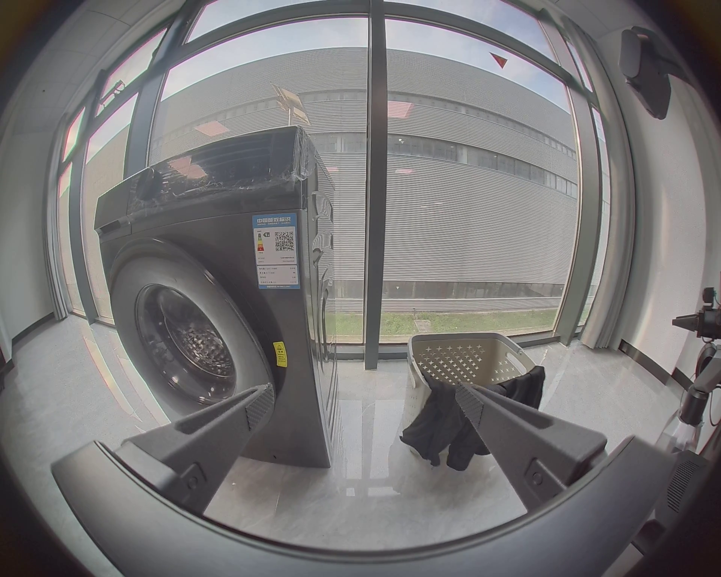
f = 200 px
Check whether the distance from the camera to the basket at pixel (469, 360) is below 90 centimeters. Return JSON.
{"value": true}
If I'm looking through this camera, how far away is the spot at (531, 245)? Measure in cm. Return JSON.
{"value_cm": 91.8}
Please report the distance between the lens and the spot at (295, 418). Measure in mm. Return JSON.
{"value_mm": 373}
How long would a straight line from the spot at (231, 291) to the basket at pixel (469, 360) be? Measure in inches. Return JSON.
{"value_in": 29.8}
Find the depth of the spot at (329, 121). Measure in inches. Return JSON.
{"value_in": 28.4}
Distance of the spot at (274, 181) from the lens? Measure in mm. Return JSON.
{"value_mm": 221}
